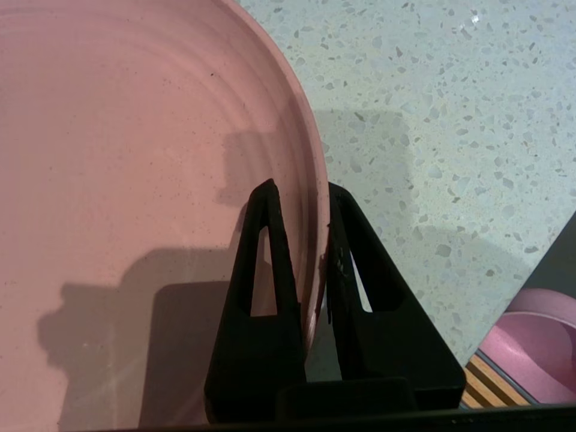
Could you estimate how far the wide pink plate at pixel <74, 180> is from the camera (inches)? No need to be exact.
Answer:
6
